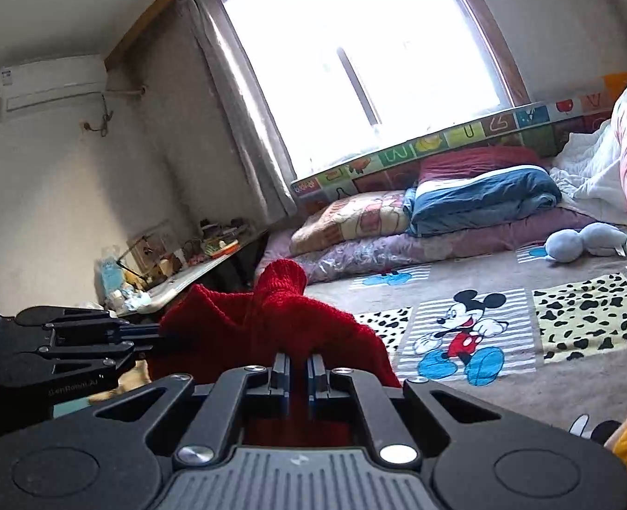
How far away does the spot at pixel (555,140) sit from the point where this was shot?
1.217 m
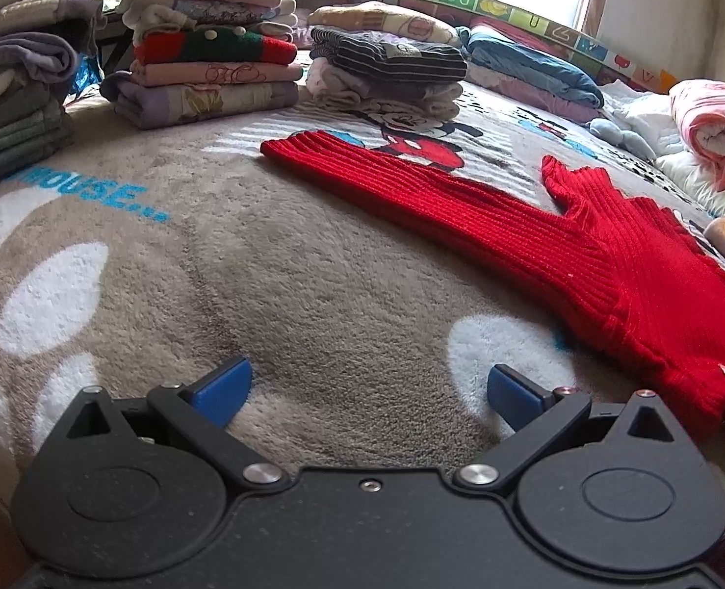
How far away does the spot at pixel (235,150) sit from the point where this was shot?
0.287 m
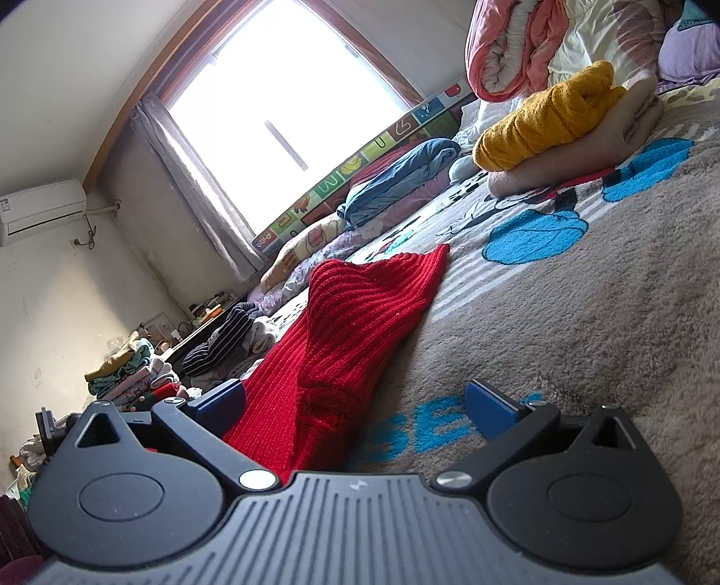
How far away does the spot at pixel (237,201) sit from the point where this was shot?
2.081 m
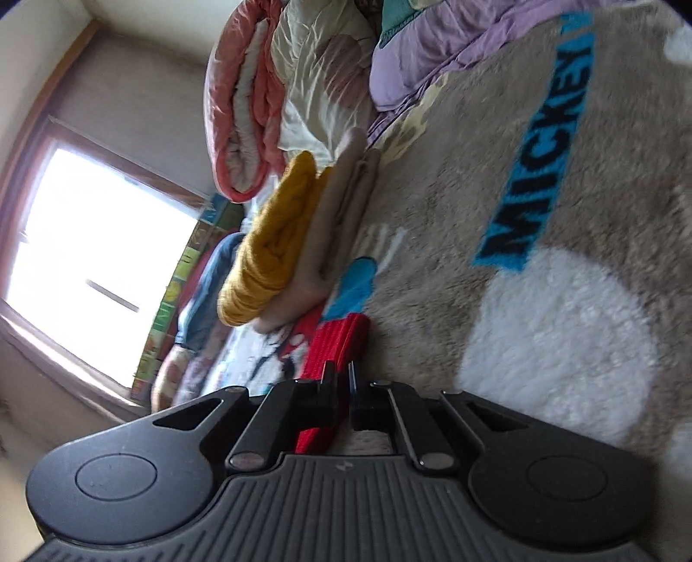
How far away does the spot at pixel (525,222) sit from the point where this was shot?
0.106 m
